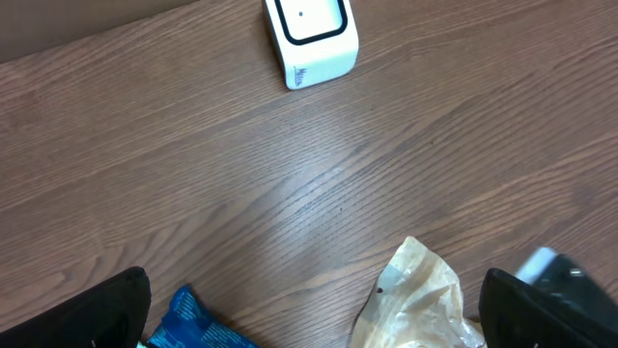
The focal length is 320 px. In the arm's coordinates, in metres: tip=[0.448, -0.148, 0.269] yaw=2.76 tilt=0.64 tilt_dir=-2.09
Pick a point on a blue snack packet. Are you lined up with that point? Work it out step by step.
Blue snack packet: at (189, 329)
Where the gripper would land if it went straight down: (284, 245)
Gap right in the picture ~ -0.092 m
Gap up in the picture ~ -0.080 m
Picture right, in the arm's axes = (cos(yaw), sin(yaw)) = (cos(2.76), sin(2.76)) = (-0.928, 0.372)
Picture up, in the arm's axes = (-sin(yaw), cos(yaw)) = (-0.372, -0.928)
Move = gap right * picture right + gap up * picture up = -0.092 * (-0.928, 0.372) + (-0.080) * (-0.372, -0.928) = (0.115, 0.040) m
New position = tip + move = (0.448, -0.148) + (0.115, 0.040) = (0.563, -0.108) m
Length of the move = sqrt(0.115**2 + 0.040**2) = 0.122 m
Lined up (within 0.02 m)? 0.122 >= 0.02, so no
